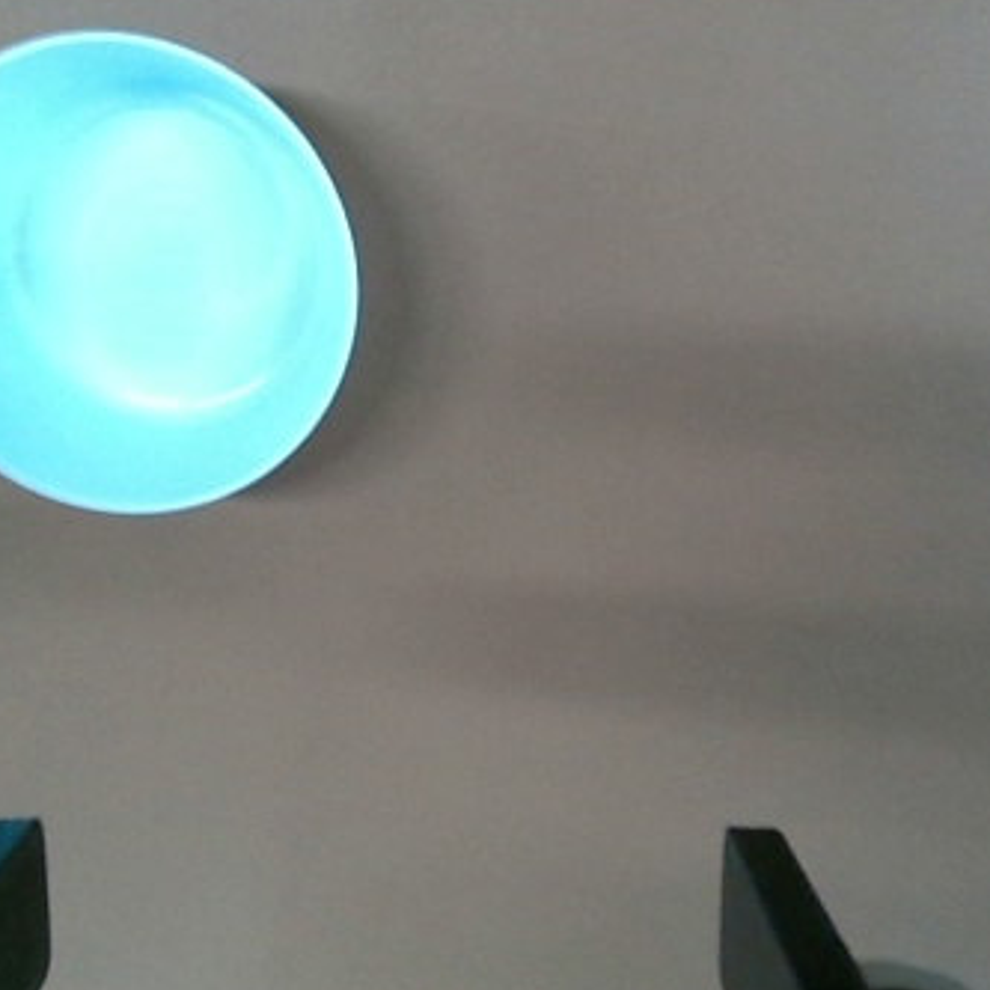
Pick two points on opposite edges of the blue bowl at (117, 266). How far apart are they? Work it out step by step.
Actual span ≈ 12.0 cm
Opposite edges: (115, 34), (115, 509)
Span in pixels = 509 - 34 = 475 px
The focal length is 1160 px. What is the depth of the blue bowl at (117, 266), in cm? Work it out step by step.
Depth = focal length · actual span / span in pixels = 1160 · 12.0 / 475 = 29.3 cm
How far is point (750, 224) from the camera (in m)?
0.319
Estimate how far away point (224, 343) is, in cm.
32.8
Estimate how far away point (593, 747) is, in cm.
36.6
